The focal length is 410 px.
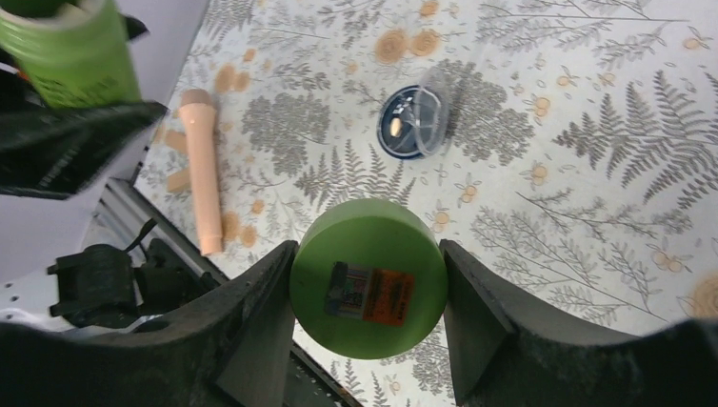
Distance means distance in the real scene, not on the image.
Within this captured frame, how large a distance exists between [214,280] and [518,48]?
17.67 inches

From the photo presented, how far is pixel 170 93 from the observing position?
27.23 inches

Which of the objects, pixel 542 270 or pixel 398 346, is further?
pixel 542 270

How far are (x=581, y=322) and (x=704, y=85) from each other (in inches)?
12.36

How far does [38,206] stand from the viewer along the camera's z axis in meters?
0.695

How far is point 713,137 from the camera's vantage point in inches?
10.91

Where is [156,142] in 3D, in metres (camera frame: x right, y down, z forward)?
(-0.332, -0.100, 0.683)

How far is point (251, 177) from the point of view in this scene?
1.760ft

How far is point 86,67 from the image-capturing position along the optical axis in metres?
0.185

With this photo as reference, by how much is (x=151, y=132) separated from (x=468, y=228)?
2.016ft

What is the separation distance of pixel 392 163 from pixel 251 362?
34.3 centimetres

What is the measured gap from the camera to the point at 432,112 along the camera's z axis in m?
0.392

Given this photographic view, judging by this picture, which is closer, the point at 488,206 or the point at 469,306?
the point at 469,306

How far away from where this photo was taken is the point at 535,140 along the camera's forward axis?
34.5 centimetres

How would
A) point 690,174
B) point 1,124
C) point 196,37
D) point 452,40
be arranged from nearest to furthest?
point 1,124 → point 690,174 → point 452,40 → point 196,37

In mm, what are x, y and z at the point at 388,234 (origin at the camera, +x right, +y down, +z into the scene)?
(9, 9, 117)

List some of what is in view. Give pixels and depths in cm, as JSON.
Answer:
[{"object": "peach-pink rod", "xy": [202, 171], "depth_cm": 55.2}, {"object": "round green cap", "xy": [368, 277], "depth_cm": 12.0}, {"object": "small pale pill", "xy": [397, 128], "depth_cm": 40.8}]

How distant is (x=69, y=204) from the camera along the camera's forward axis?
2.393 feet
